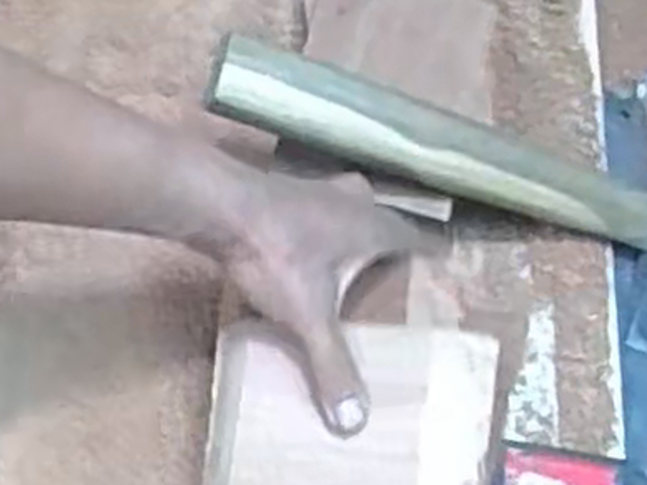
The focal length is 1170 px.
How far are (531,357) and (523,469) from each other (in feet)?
0.275

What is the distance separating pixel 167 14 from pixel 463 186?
26.0 cm

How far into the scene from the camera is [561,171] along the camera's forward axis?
2.267ft

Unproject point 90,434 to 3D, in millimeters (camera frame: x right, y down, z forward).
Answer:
(-139, 115, 690)

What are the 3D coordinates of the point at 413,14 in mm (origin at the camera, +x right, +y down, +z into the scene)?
(55, -141, 733)

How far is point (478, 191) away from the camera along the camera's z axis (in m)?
0.682

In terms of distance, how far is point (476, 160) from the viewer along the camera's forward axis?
673 mm

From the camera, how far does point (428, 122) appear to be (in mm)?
670

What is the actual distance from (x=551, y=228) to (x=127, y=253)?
262mm

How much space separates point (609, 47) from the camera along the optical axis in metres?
0.847

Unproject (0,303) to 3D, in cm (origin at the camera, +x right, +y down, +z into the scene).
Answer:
(-19.9, 3.7, 71.3)

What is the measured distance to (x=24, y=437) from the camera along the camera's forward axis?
69.0cm

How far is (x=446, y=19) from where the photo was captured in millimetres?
731

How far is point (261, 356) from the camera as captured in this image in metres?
0.608

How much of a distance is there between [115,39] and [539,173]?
0.983 ft

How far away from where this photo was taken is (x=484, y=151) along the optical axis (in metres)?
0.675
